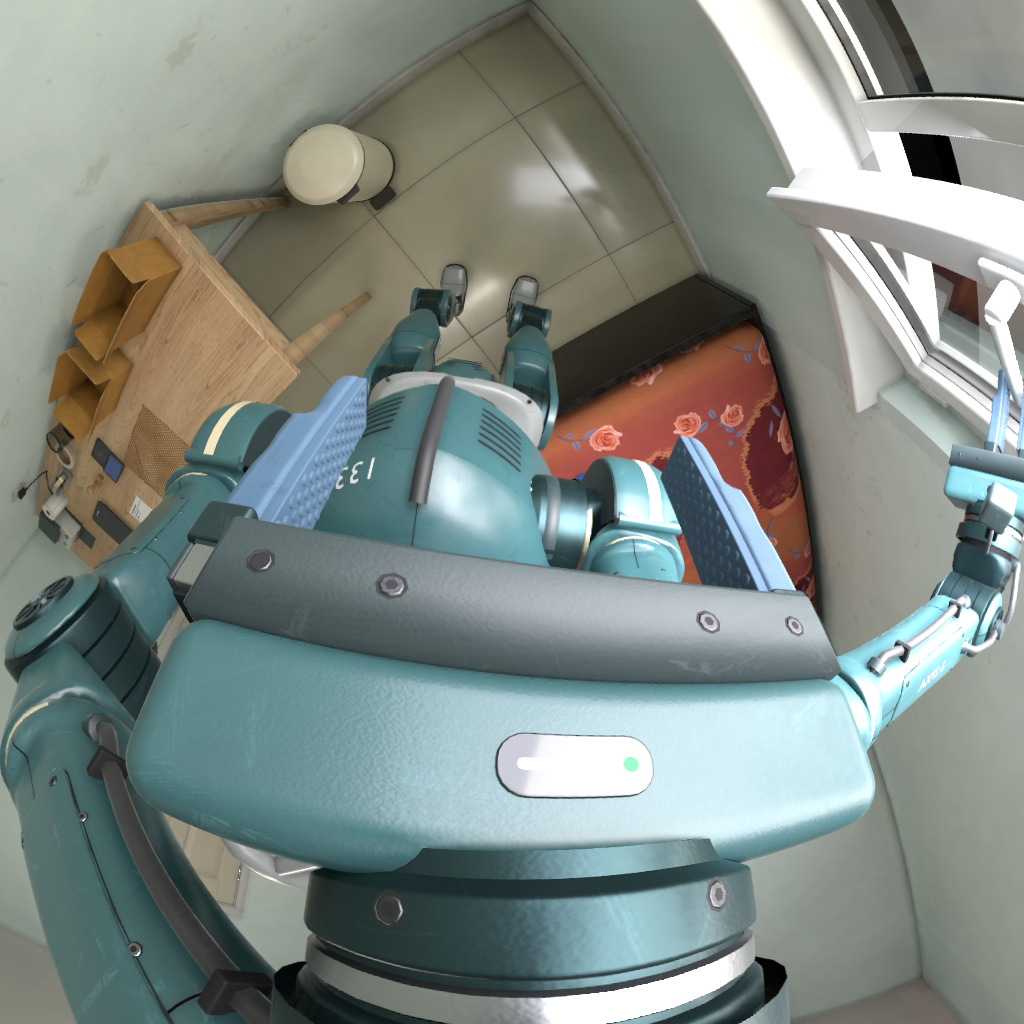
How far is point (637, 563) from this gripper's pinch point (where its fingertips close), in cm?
24.2

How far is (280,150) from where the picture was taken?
34.16 inches

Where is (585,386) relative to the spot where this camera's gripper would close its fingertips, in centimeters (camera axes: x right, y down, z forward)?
(21.2, -34.1, 109.3)

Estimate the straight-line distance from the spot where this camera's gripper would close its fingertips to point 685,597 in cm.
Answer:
9.5

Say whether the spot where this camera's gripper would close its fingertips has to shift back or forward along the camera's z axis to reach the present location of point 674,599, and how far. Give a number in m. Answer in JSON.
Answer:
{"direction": "back", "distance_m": 0.081}

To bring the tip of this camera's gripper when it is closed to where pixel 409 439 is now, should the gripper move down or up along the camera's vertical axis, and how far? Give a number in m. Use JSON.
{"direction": "up", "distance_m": 0.035}

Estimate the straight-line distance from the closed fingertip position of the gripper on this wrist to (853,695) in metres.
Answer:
0.213

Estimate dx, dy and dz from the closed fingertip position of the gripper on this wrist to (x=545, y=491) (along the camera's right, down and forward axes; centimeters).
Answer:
(2.9, 0.9, 27.7)

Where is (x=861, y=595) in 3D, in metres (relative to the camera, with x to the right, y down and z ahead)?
(1.251, 0.299, 1.199)

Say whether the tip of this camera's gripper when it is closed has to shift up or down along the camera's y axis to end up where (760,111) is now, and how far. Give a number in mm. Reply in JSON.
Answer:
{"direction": "up", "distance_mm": 558}

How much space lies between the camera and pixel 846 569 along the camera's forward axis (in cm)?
129.7

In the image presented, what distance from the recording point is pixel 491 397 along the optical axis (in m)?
0.695

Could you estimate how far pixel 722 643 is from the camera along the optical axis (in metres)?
0.063

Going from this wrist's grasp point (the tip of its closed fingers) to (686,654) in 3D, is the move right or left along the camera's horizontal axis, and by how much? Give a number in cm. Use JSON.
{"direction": "right", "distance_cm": 2.2}

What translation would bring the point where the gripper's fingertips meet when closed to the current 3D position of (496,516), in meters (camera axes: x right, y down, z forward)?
(-0.018, 0.033, 0.230)

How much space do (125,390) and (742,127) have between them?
1608 millimetres

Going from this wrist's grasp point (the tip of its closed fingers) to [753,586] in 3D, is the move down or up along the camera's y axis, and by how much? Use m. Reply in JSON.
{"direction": "down", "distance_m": 0.048}

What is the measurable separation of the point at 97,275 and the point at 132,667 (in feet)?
3.150

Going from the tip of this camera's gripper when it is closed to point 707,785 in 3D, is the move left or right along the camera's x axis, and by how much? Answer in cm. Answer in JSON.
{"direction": "right", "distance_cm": 2.0}

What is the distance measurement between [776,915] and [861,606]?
5.022ft
